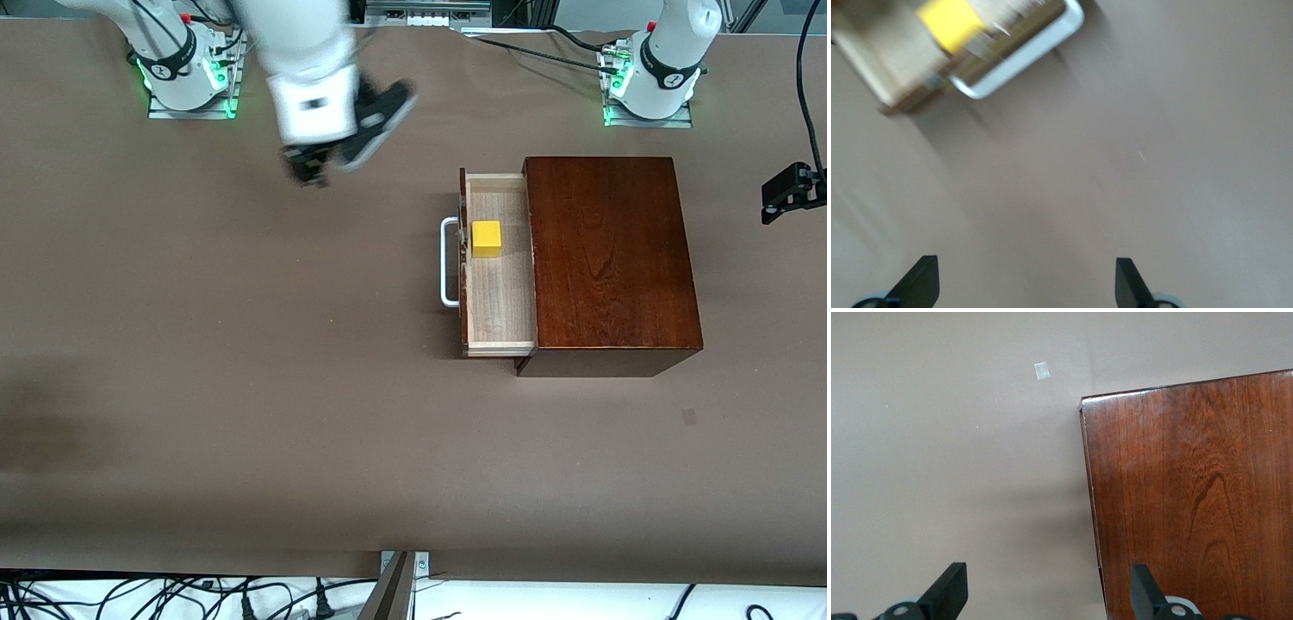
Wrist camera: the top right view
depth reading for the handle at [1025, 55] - 34 centimetres
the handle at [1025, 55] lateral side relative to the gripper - Left
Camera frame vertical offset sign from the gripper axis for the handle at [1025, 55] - Up
